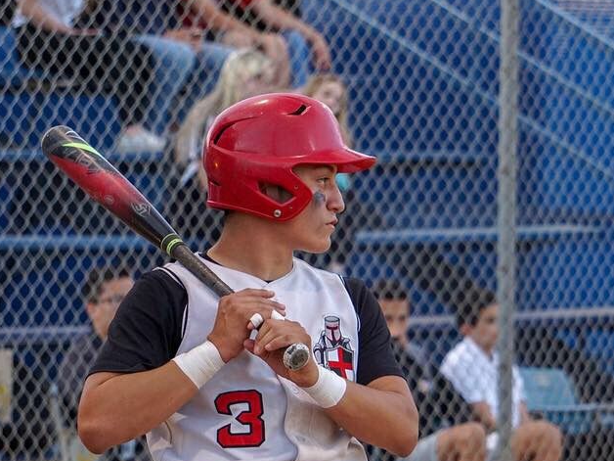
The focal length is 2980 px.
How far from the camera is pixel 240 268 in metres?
5.57

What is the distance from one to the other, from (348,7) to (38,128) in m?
3.57

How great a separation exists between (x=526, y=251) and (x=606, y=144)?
174 centimetres

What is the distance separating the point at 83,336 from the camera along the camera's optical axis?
12.7 meters

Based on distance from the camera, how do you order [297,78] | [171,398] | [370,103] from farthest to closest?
1. [370,103]
2. [297,78]
3. [171,398]

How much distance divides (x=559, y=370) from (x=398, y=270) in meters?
1.77

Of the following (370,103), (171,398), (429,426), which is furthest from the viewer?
(370,103)

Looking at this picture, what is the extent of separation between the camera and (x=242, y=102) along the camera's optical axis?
222 inches

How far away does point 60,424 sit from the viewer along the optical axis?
12.1m

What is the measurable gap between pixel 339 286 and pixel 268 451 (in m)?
0.49

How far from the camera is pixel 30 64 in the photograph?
14.3 metres

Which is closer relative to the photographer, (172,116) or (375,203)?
(172,116)

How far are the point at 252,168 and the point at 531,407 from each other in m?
9.55

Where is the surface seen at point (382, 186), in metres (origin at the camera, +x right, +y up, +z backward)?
(0.48, 0.28, -18.82)

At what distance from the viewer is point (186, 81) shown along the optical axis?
48.4 ft

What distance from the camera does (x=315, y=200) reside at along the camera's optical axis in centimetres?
547

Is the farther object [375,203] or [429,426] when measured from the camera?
[375,203]

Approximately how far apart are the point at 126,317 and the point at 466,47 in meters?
14.7

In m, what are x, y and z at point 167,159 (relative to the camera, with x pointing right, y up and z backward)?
(-0.66, 0.34, -14.10)

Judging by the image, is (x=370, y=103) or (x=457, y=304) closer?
(x=457, y=304)

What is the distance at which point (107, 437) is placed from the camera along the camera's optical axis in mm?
5194

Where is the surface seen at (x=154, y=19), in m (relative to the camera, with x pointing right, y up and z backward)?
(-0.77, 1.07, -15.18)

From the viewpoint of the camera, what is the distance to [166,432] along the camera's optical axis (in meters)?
5.45
